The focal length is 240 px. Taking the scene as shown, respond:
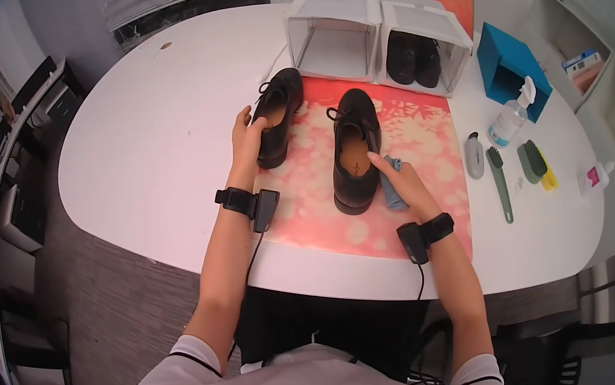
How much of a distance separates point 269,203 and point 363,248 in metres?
0.174

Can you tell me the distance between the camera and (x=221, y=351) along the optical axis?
0.249m

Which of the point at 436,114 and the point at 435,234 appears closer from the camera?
the point at 435,234

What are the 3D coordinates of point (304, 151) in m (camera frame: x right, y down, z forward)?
(-0.006, -0.082, 0.488)

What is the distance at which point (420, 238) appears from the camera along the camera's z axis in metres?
0.346

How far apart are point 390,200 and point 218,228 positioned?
11.07 inches

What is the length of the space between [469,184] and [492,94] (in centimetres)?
37.8

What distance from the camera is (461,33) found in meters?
0.399

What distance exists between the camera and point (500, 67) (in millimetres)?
450

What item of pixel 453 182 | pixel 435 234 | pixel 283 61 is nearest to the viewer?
pixel 435 234

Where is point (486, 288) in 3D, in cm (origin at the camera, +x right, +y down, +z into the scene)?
(35.7, 19.9, 35.7)

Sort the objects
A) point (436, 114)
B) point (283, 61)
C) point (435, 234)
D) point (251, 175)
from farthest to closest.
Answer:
1. point (283, 61)
2. point (436, 114)
3. point (251, 175)
4. point (435, 234)

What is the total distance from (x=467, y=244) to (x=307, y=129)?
40.9 cm

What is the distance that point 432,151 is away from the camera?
47.0 cm

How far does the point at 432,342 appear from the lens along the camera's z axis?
1.520ft

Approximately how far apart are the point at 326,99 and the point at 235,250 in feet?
1.326

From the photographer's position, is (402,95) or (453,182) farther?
(402,95)

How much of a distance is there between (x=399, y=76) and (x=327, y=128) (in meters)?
0.263

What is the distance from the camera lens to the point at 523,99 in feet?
1.114

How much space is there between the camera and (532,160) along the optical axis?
40.6 centimetres

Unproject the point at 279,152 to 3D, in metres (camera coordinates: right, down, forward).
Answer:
(-0.053, -0.076, 0.452)

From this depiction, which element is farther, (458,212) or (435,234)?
(458,212)

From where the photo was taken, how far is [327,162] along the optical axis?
0.477 m
